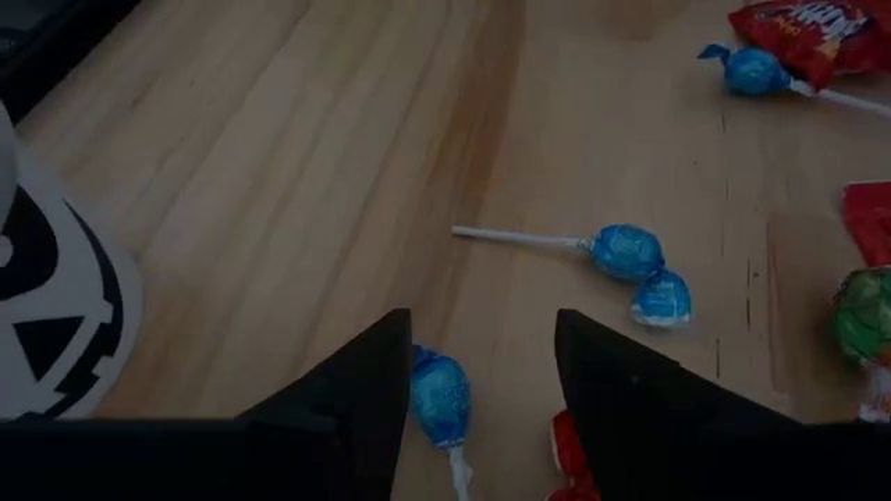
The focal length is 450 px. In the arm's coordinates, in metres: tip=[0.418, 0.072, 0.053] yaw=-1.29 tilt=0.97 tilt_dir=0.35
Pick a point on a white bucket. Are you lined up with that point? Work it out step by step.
White bucket: pixel (48, 301)
Spot straight below the gripper: (495, 398)
Gap right in the picture ≈ -0.134 m
Gap up in the picture ≈ 0.019 m
Picture right, in the arm's axes = (cos(yaw), sin(yaw)) = (cos(-1.29), sin(-1.29)) = (0.277, -0.961)
Picture up, in the arm's axes = (-sin(yaw), cos(yaw)) = (0.961, 0.277)
Move = gap right × picture right + gap up × picture up = -0.134 × (0.277, -0.961) + 0.019 × (0.961, 0.277) = (-0.019, 0.134) m
Target = tip + move = (0.418, 0.072) + (-0.019, 0.134) = (0.399, 0.206) m
Distance to move = √((-0.019)² + 0.134²) = 0.135 m
Lined up (within 0.02 m)? 0.135 ≥ 0.02, so no
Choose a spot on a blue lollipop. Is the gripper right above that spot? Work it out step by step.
Blue lollipop: pixel (439, 397)
Spot straight below the gripper: (495, 398)
Gap right in the picture ≈ -0.017 m
Gap up in the picture ≈ -0.004 m
Picture right, in the arm's axes = (cos(yaw), sin(yaw)) = (cos(-1.29), sin(-1.29)) = (0.277, -0.961)
Picture up, in the arm's axes = (-sin(yaw), cos(yaw)) = (0.961, 0.277)
Move = gap right × picture right + gap up × picture up = -0.017 × (0.277, -0.961) + (-0.004) × (0.961, 0.277) = (-0.009, 0.015) m
Target = tip + move = (0.418, 0.072) + (-0.009, 0.015) = (0.409, 0.087) m
Distance to move = √((-0.009)² + 0.015²) = 0.017 m
Lined up (within 0.02 m)? 0.017 < 0.02, so yes
